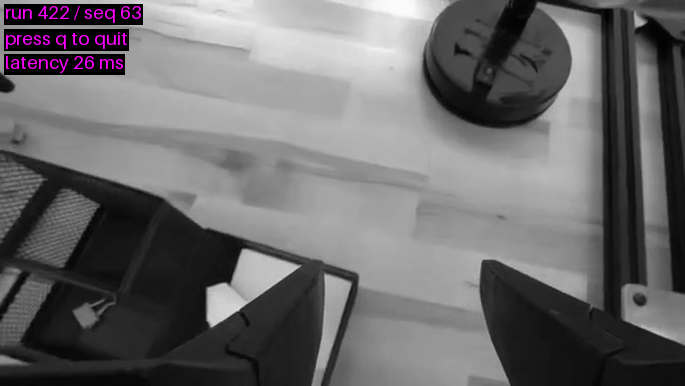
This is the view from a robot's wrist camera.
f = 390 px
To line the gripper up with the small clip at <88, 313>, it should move 21.1 cm left and 10.4 cm down.
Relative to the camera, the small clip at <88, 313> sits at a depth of 26.5 cm.
